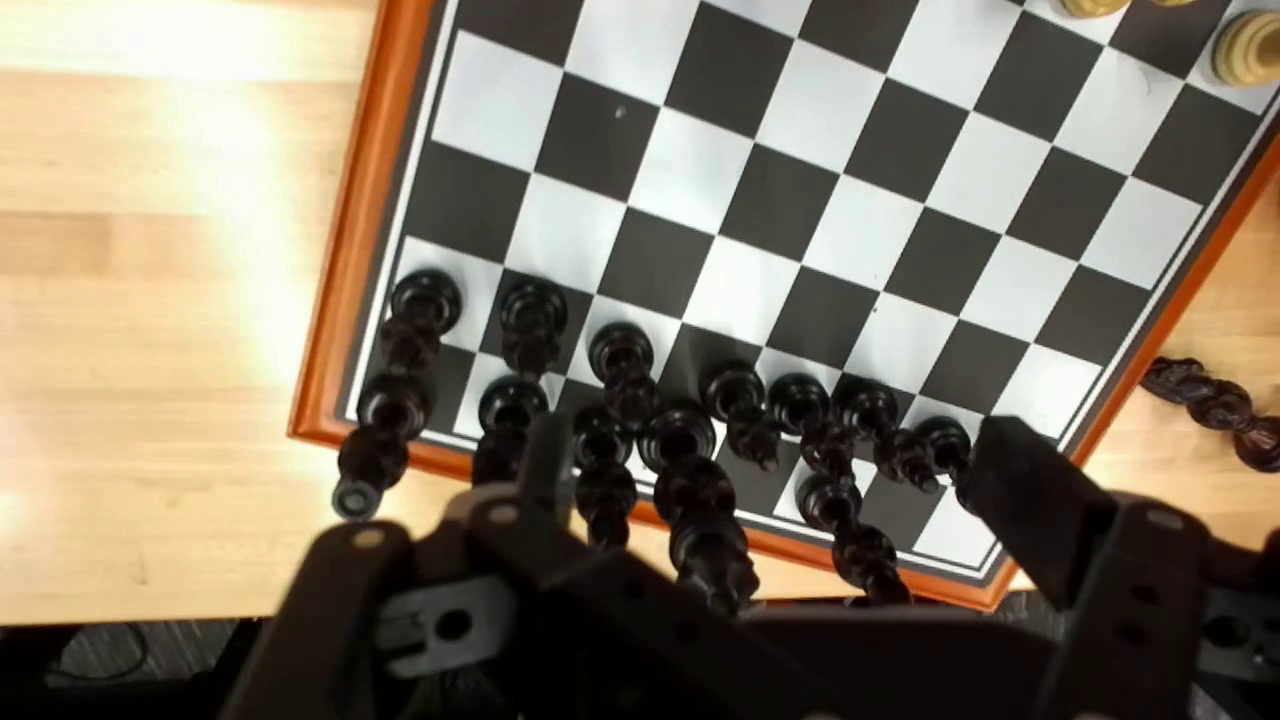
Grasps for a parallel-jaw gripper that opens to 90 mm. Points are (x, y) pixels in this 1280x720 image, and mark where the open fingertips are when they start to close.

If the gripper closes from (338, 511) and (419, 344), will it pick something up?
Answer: Yes

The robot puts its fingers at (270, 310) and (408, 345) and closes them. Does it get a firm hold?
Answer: No

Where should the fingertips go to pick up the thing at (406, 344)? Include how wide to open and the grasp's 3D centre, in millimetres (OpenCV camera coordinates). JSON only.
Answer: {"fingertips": [[304, 444], [446, 455]], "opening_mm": 53, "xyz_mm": [-102, 34, 283]}

